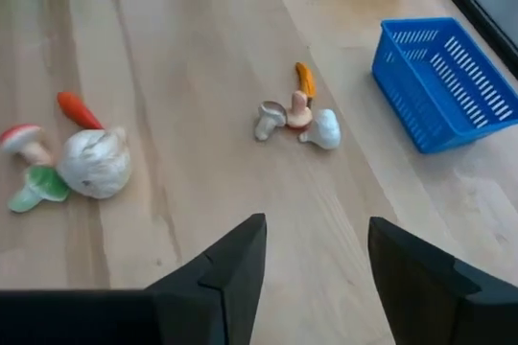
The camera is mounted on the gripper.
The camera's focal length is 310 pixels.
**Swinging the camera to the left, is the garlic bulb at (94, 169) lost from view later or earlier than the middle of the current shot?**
later

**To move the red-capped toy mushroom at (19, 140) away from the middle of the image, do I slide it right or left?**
left

